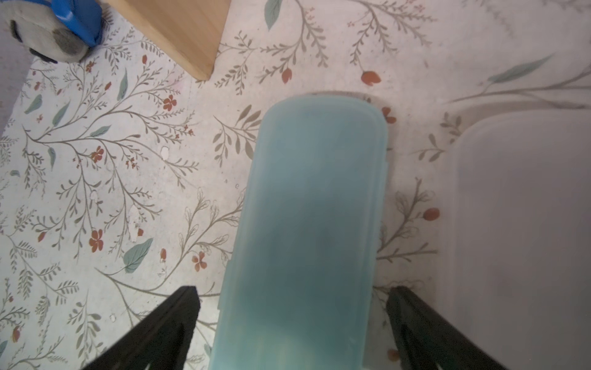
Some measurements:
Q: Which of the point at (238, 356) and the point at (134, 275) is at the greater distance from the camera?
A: The point at (134, 275) is the more distant one.
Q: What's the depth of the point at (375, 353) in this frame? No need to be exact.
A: I'd say 10 centimeters.
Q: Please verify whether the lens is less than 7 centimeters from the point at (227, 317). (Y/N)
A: N
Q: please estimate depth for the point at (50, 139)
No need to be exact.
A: Approximately 23 centimeters.
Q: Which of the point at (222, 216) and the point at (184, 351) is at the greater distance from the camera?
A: The point at (222, 216), it's more distant.
